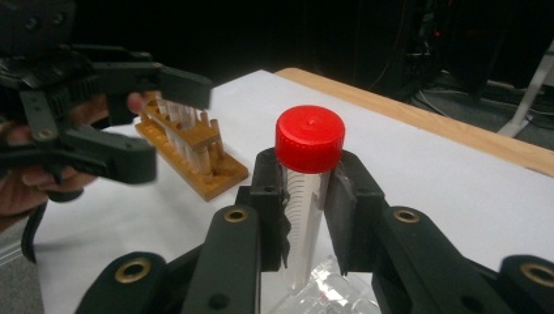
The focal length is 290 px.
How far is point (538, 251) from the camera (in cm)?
26.5
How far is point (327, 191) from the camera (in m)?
0.09
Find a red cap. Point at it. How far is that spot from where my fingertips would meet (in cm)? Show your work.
Where the fingertips would meet: pixel (299, 173), depth: about 11.2 cm
Red cap: pixel (310, 126), depth: about 7.2 cm
Forward = object depth - fingertip depth = 7.2 - 11.2 = -4.0 cm
Right of the fingertips: about 0.0 cm
Down from the fingertips: about -1.4 cm
Total distance = sqrt(forward^2 + right^2 + down^2) = sqrt((-4.0)^2 + 0.0^2 + (-1.4)^2) = 4.2 cm
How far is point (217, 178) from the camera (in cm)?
36.1
